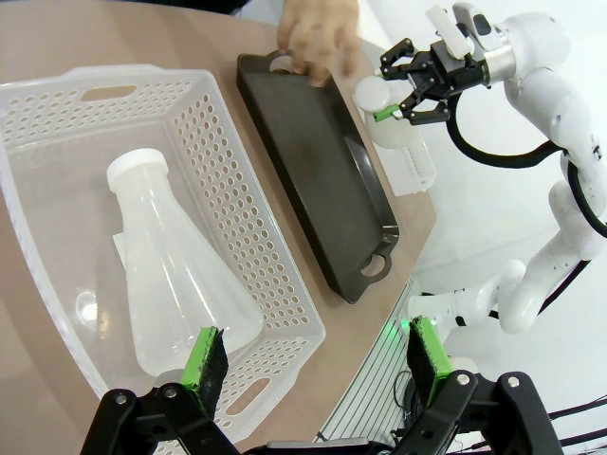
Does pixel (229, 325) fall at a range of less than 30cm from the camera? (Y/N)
Y.
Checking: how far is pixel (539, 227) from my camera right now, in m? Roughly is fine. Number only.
1.49
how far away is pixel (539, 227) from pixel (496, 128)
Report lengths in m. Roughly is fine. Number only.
0.56
